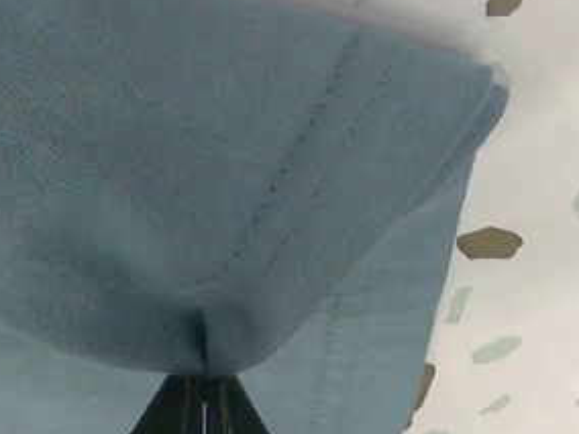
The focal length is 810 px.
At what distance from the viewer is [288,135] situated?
0.469 feet

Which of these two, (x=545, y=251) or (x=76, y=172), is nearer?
(x=76, y=172)

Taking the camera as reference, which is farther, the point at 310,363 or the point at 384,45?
the point at 310,363

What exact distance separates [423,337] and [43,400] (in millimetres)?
87

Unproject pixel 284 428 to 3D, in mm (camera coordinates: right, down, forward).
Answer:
(-1, 51, 191)

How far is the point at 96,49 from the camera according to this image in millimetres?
129

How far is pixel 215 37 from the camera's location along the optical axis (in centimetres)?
13.2

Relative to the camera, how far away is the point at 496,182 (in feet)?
0.52

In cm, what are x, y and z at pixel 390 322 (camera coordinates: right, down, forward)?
(2.2, 2.3, 17.6)

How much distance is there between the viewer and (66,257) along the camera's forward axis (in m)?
0.15

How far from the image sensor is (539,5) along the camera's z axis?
140mm

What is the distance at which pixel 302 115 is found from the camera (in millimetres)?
141

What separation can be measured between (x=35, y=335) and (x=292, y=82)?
0.237 feet

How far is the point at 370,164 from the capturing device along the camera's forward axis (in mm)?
147

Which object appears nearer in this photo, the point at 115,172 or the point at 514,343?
the point at 115,172

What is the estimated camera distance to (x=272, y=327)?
0.16m

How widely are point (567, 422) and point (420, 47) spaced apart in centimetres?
11.7

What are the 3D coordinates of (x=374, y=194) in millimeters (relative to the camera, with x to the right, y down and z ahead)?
(15, -4, 151)

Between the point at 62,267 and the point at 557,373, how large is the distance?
120mm

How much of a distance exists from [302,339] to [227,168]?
0.158 feet
